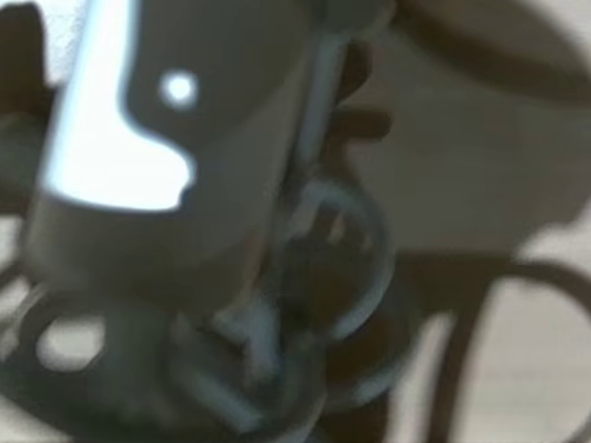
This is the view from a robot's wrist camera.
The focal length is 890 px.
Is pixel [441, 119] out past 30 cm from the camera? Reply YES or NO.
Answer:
NO
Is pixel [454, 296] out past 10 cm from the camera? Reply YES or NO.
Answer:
YES
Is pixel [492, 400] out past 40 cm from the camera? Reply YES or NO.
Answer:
NO
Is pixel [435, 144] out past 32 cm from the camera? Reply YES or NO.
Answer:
NO
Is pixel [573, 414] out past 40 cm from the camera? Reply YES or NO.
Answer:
NO
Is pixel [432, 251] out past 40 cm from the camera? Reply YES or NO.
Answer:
NO
